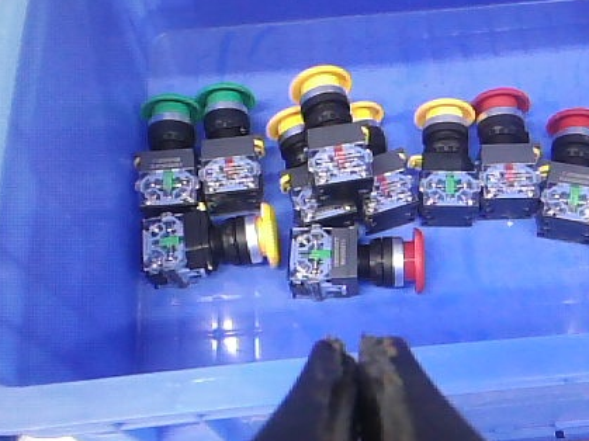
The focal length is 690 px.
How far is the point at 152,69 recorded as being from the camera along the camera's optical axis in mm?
488

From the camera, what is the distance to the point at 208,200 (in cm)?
41.0

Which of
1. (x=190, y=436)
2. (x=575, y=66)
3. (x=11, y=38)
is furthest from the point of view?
(x=575, y=66)

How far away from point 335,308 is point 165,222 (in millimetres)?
109

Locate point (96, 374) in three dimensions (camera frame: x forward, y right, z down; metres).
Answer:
(0.334, -0.092, 0.072)

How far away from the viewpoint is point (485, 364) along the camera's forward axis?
8.58 inches

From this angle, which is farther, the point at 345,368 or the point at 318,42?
the point at 318,42

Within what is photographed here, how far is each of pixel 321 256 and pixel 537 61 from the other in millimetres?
219

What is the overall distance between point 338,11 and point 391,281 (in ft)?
0.707

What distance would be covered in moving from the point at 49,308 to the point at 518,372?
0.189 metres

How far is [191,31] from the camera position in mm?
501

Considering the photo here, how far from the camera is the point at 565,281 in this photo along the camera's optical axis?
0.392 m

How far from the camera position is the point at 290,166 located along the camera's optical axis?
1.385 feet

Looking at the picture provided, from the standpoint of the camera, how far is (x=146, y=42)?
1.596ft

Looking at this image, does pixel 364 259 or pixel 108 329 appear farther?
pixel 364 259

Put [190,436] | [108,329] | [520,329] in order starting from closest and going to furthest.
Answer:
[190,436], [108,329], [520,329]

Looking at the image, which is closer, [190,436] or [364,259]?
[190,436]

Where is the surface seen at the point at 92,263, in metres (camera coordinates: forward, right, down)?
(0.344, -0.097, 0.021)

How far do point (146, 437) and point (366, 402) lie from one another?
0.173 m

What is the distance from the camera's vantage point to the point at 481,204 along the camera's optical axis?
404 mm

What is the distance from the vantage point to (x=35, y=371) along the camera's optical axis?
10.83 inches

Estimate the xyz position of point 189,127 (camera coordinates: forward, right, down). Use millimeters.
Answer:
(432, -64, -57)

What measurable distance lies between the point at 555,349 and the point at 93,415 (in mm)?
149
